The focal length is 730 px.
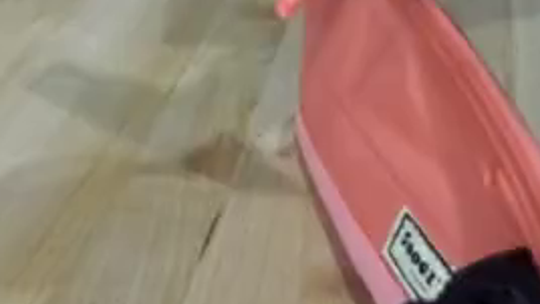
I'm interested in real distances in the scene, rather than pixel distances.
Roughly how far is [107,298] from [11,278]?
4.2 cm

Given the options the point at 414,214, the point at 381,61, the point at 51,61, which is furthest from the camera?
the point at 51,61

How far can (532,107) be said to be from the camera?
0.39 meters

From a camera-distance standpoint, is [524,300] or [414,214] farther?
[414,214]

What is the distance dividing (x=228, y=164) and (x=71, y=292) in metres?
0.10

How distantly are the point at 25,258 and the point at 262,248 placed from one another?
0.10m

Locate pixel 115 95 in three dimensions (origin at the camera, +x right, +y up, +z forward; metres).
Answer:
(-0.079, 0.029, 0.405)

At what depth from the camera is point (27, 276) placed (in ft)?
1.02

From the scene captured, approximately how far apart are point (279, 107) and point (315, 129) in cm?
8.8

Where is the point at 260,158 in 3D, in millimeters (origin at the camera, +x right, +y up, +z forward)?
(-4, -3, 361)

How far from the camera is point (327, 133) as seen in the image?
0.29 metres

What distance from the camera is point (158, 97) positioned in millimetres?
402

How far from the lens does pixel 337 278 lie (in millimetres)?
299

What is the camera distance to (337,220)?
0.28 meters

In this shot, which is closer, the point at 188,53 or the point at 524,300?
the point at 524,300

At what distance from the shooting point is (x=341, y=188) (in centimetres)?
27.3

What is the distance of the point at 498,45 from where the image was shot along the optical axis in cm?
43.2
